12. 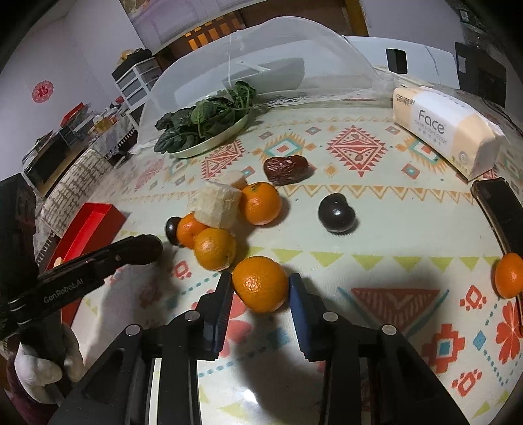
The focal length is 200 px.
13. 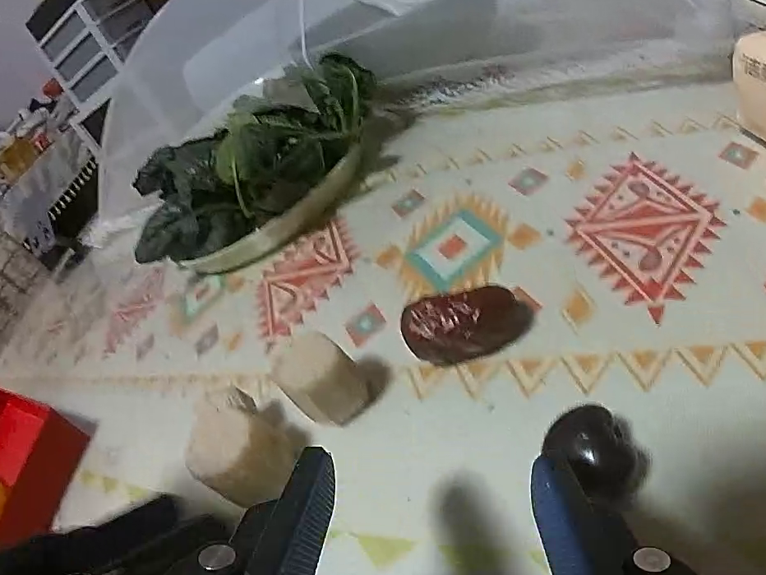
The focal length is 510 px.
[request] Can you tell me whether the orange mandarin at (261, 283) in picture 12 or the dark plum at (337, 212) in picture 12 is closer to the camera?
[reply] The orange mandarin
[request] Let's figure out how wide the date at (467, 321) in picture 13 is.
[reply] 0.026 m
